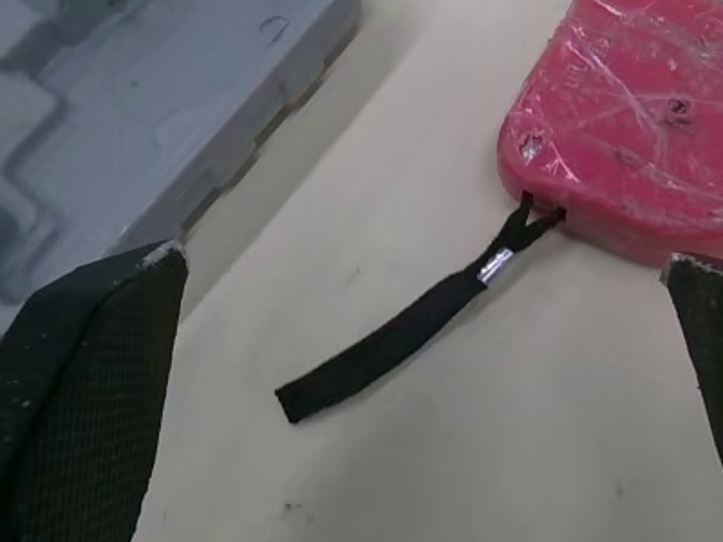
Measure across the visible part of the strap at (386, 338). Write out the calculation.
Real size ~ 6.4 cm
Opposite edges: (287, 418), (537, 219)
Size in the image = sqrt((537 - 287)**2 + (418 - 219)**2) = 320 px
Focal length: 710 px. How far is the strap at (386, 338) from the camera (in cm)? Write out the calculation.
Distance from the camera = focal length * real size / size in the image = 710 * 6.4 / 320 = 14.2 cm
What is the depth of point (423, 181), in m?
0.158
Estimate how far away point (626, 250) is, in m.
0.141
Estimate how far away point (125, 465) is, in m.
0.077
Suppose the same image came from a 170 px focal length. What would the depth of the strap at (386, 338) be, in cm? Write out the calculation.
Distance from the camera = focal length * real size / size in the image = 170 * 6.4 / 320 = 3.4 cm
